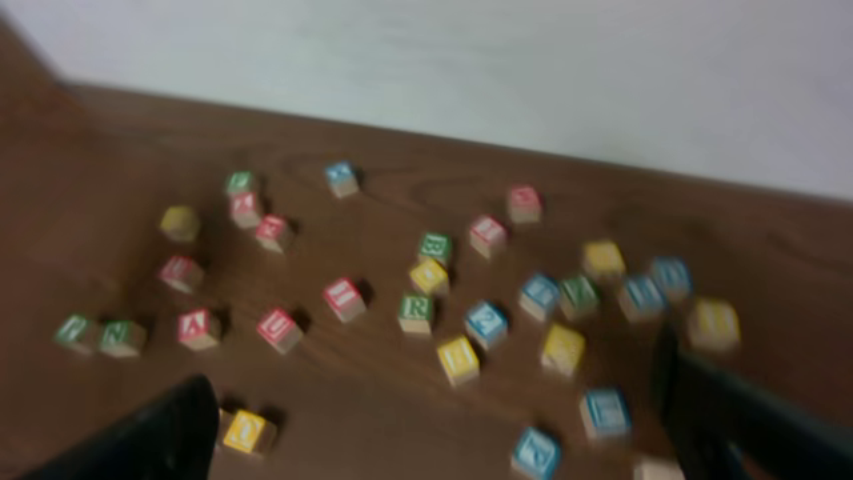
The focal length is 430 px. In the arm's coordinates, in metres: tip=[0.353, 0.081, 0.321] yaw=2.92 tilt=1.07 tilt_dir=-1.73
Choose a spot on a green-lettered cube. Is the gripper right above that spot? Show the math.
Green-lettered cube: at (416, 306)
Spot straight below the gripper: below the image
Offset right in the image ≈ -0.039 m
Offset up in the image ≈ 0.176 m
Image right, in the arm's axes = (cos(yaw), sin(yaw)) = (cos(2.92), sin(2.92)) = (-0.976, 0.220)
Image up, in the arm's axes = (-sin(yaw), cos(yaw)) = (-0.220, -0.976)
Move = offset right * image right + offset up * image up = -0.039 * (-0.976, 0.220) + 0.176 * (-0.220, -0.976) = (-0.001, -0.180) m
Target = tip + move = (0.353, 0.081) + (-0.001, -0.180) = (0.352, -0.099) m
Distance to move = sqrt((-0.001)^2 + (-0.180)^2) = 0.180 m
Lined up (within 0.02 m)? 0.180 >= 0.02, so no
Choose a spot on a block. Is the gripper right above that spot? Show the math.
Block: at (457, 355)
Spot straight below the gripper: below the image
Offset right in the image ≈ 0.001 m
Offset up in the image ≈ 0.124 m
Image right, in the arm's axes = (cos(yaw), sin(yaw)) = (cos(2.92), sin(2.92)) = (-0.976, 0.220)
Image up, in the arm's axes = (-sin(yaw), cos(yaw)) = (-0.220, -0.976)
Move = offset right * image right + offset up * image up = 0.001 * (-0.976, 0.220) + 0.124 * (-0.220, -0.976) = (-0.028, -0.121) m
Target = tip + move = (0.353, 0.081) + (-0.028, -0.121) = (0.325, -0.040) m
Distance to move = sqrt((-0.028)^2 + (-0.121)^2) = 0.124 m
Lined up (within 0.02 m)? 0.124 >= 0.02, so no
